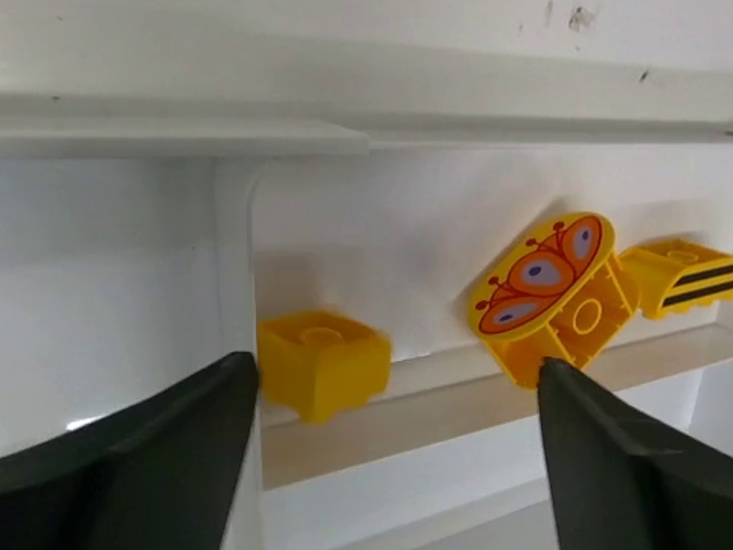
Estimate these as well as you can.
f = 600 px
- Sweeping your eyes left to right across the picture, which one do you see second, the striped brick located at (689, 275) or the plain yellow brick located at (320, 361)? Return JSON.
- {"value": "the striped brick"}
- If the arm must approach the striped brick located at (689, 275) from the side without crossing over the plain yellow brick located at (320, 361) in the image, should it come from the left or right? Return JSON.
- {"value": "right"}
